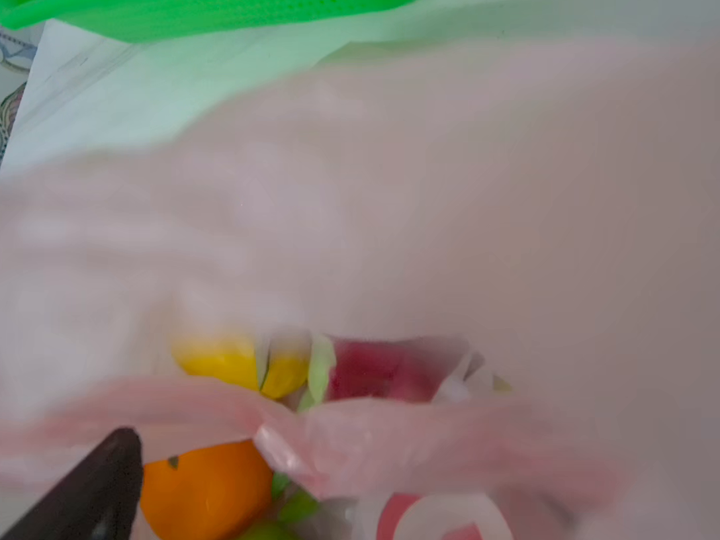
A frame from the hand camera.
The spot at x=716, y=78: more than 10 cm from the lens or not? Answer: Yes.
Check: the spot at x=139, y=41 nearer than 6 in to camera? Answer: No.
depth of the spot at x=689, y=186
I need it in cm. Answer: 17.0 cm.
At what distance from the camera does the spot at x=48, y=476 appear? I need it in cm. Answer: 24.1 cm.
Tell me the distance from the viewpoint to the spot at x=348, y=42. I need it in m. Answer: 0.247 m.
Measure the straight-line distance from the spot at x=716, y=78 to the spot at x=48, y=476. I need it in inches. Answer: 13.8 in.
